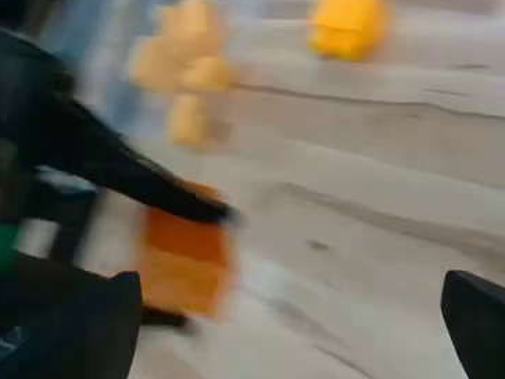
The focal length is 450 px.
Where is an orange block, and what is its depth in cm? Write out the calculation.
Pixel: (186, 247)
Edge pixels: (139, 256), (232, 269)
Size in the image = sqrt((232 - 139)^2 + (269 - 256)^2) = 94 px
Real size: about 2.9 cm
Distance = focal length * real size / size in the image = 450 * 2.9 / 94 = 13.9 cm
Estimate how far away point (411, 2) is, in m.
0.418
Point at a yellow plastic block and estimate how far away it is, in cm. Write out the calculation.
Pixel: (350, 14)
Edge pixels: (309, 19), (384, 28)
Size in the image = sqrt((384 - 309)^2 + (28 - 19)^2) = 76 px
Real size: about 7.2 cm
Distance = focal length * real size / size in the image = 450 * 7.2 / 76 = 42.6 cm
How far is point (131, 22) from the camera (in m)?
0.718
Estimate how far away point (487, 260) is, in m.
0.333
